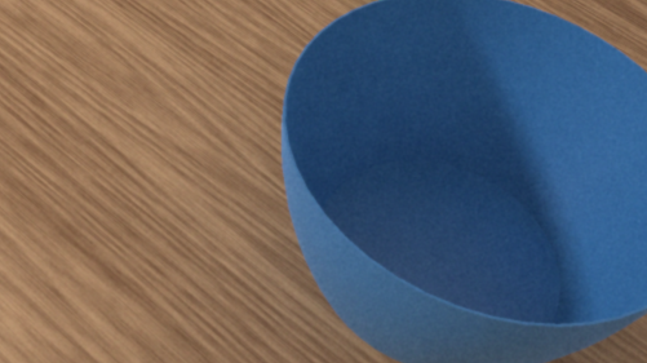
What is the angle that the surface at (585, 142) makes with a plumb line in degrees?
15
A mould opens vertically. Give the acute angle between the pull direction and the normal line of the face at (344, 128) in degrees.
71
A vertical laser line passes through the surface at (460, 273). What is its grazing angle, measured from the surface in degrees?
90
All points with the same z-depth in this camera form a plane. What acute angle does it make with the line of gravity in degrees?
49
